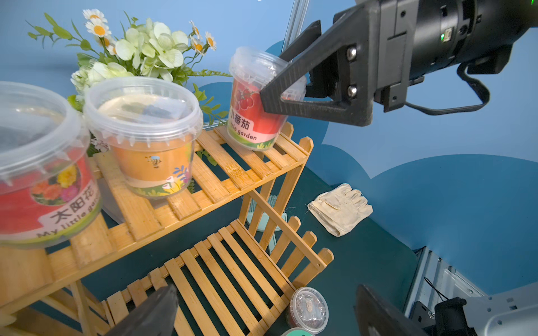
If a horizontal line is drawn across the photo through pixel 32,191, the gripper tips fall below it.
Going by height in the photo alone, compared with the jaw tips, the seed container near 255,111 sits higher.
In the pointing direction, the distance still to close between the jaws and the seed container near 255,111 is 10 cm.
